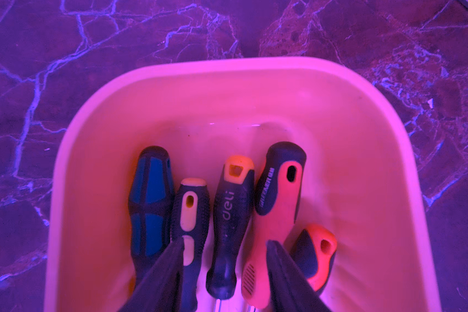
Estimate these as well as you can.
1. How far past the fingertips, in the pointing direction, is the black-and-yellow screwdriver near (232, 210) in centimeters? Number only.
2.6
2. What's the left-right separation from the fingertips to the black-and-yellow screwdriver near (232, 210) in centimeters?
0.6 right
